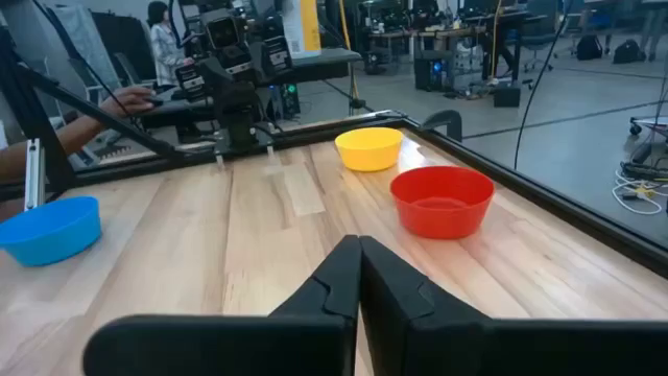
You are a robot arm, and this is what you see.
**Question:** So how far away from us is the surface at <414, 194> in this picture?
[A] 1288 mm
[B] 758 mm
[C] 446 mm
[D] 263 mm
**Answer:** [C]

**Question:** So how far away from us is the surface at <395, 194> in this picture?
[A] 417 mm
[B] 733 mm
[C] 237 mm
[D] 1287 mm
**Answer:** [A]

**Question:** So how far away from us is the surface at <89, 275> in this picture?
[A] 402 mm
[B] 1159 mm
[C] 683 mm
**Answer:** [A]

**Question:** So how far away from us is the surface at <540, 18> in this picture?
[A] 3851 mm
[B] 7654 mm
[C] 2732 mm
[D] 5429 mm
**Answer:** [A]

**Question:** So how far away from us is the surface at <407, 305> in this picture?
[A] 114 mm
[B] 63 mm
[C] 207 mm
**Answer:** [B]

**Question:** So how far away from us is the surface at <404, 33> in this picture?
[A] 2934 mm
[B] 1786 mm
[C] 4819 mm
**Answer:** [C]

**Question:** Distance of the surface at <414, 194> relative to the surface at <395, 194>?
[A] 43 mm
[B] 28 mm
**Answer:** [A]

